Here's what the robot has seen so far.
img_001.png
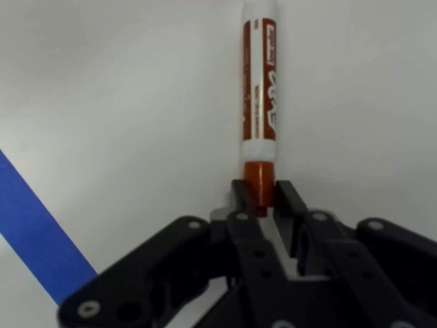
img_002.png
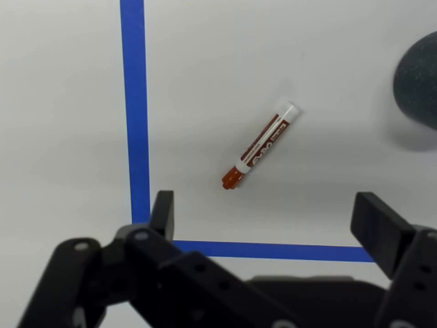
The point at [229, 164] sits 15.5 inches from the camera.
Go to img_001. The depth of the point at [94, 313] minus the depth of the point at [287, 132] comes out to -4.6 inches.
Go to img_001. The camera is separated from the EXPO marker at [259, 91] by 6.8 inches.
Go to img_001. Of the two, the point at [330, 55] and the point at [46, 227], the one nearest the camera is the point at [46, 227].
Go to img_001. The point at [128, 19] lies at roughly 7.1 inches from the camera.
